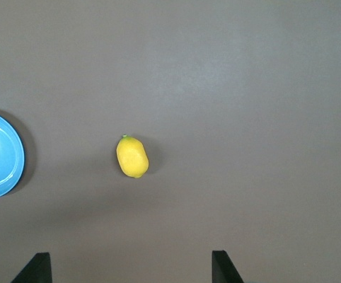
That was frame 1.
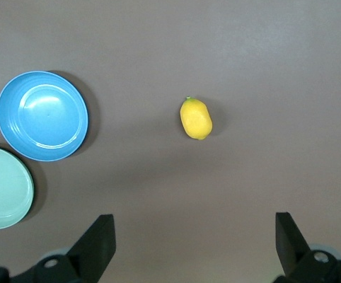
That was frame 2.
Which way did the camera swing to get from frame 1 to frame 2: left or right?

left

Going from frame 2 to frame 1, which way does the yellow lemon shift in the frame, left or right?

left

